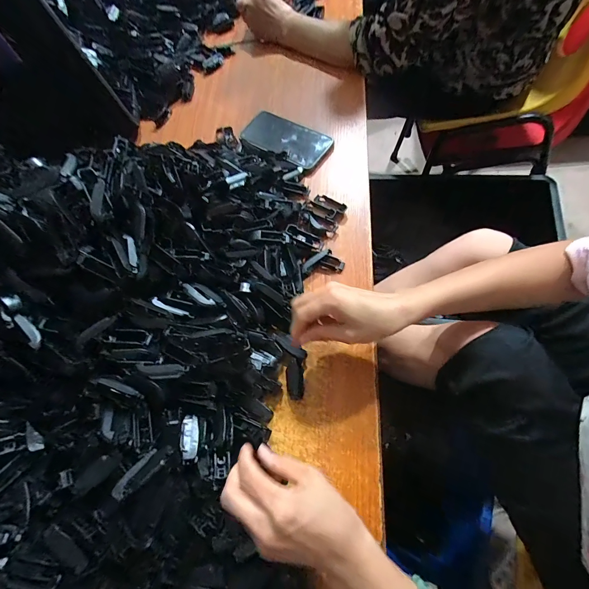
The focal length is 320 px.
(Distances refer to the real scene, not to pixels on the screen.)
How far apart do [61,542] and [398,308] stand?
377 millimetres

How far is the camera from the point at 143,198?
354mm

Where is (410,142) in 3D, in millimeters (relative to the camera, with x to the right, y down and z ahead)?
(432, -566, 1181)

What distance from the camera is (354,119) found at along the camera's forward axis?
1.785 ft

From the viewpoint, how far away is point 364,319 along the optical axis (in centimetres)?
30.8

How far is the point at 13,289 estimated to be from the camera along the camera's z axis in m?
0.34

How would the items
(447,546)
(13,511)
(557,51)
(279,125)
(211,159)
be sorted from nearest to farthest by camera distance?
1. (13,511)
2. (211,159)
3. (279,125)
4. (447,546)
5. (557,51)

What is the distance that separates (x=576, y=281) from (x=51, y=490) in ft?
1.81

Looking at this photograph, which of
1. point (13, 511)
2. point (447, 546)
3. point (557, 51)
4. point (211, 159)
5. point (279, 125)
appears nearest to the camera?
point (13, 511)

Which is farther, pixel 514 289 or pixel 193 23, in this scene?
pixel 193 23

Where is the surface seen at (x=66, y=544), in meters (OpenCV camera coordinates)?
(-0.204, 0.224, 0.284)

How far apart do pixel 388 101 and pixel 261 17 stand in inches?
12.19

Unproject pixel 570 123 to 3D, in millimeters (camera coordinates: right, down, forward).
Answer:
(655, -405, 751)

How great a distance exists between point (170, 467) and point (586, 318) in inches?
20.34

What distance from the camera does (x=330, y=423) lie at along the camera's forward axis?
367mm

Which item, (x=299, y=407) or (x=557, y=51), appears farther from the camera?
(x=557, y=51)

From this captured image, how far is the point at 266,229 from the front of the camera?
43.5 centimetres

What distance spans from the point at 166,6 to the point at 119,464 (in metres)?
0.90

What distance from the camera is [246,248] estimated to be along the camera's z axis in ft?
1.39

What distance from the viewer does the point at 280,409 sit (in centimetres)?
38.3

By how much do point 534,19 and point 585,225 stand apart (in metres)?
0.92

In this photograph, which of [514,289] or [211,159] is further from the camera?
[211,159]

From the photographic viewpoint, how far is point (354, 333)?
12.25 inches
